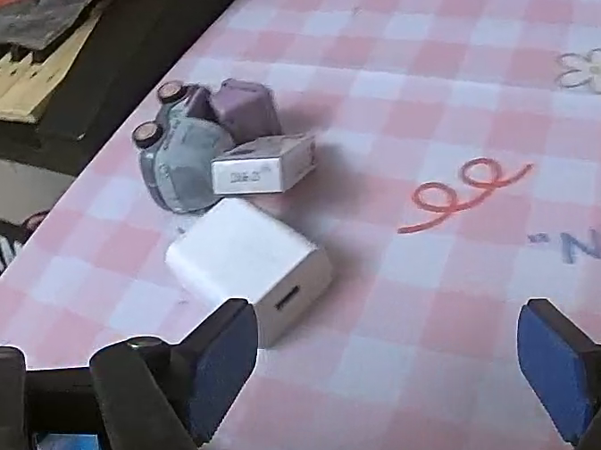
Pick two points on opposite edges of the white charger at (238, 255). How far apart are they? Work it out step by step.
Real span ≈ 5.5 cm
Edge pixels: (196, 223), (306, 309)
Span in the image = √((306 − 196)² + (309 − 223)²) = 140 px
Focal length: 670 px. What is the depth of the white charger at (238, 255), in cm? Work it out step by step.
Distance = focal length × real span / span in the image = 670 × 5.5 / 140 = 26.3 cm
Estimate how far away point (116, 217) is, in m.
0.310
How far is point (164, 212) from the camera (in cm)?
30.6
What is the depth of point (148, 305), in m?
0.268
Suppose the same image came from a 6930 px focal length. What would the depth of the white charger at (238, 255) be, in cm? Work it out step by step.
Distance = focal length × real span / span in the image = 6930 × 5.5 / 140 = 272.2 cm
